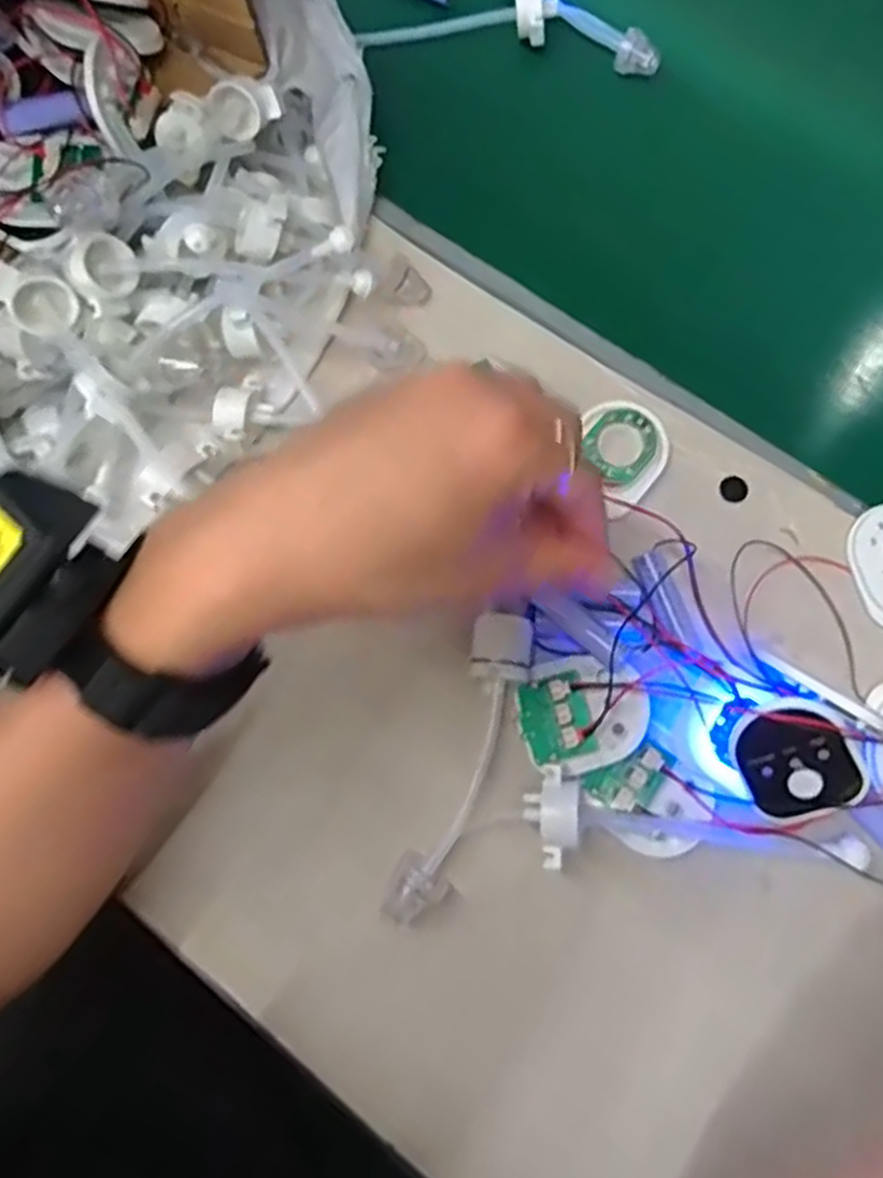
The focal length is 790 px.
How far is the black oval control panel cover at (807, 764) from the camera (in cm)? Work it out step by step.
Edge pixels: (736, 770), (862, 770)
Real size: about 5.2 cm
Apparent size = 862 - 736 = 126 px
Depth = focal length * real size / apparent size = 790 * 5.2 / 126 = 32.6 cm
